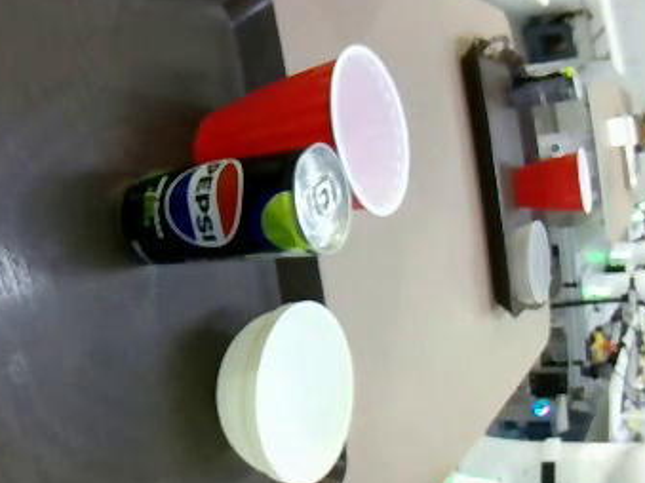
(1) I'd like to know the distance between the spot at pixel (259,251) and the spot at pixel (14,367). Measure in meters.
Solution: Roughly 0.128 m.
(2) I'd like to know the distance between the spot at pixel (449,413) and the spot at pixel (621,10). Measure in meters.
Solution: Roughly 4.955 m.
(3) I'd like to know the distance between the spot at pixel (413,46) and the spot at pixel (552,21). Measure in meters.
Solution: Roughly 4.734 m.
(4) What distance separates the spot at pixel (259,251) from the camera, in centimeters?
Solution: Roughly 32.1 cm.
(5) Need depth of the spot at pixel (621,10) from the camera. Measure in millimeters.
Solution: Roughly 4774 mm.
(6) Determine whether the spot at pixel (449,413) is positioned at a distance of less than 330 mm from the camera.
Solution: No.
